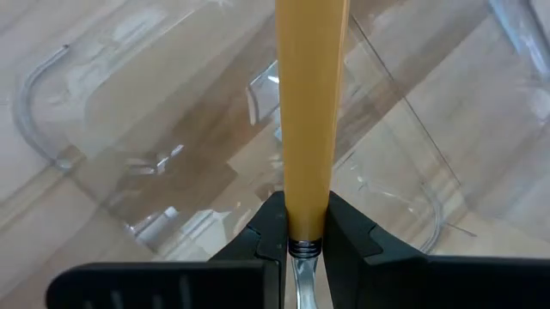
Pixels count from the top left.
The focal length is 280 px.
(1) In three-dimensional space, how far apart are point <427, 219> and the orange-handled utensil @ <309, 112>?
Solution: 6.3 in
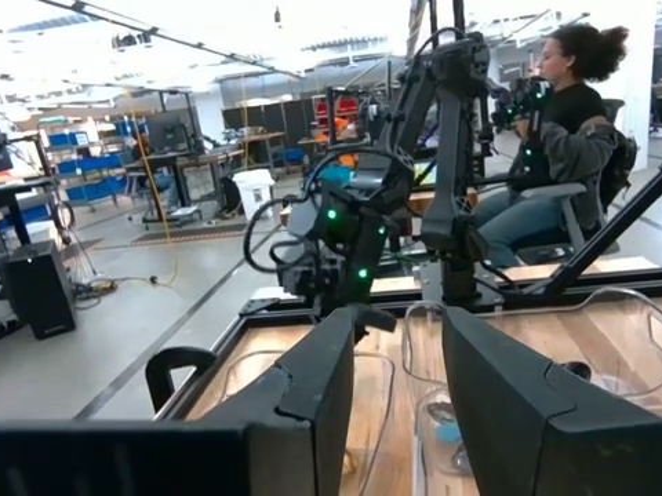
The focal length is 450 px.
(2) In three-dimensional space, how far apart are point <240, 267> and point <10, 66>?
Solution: 134.3 in
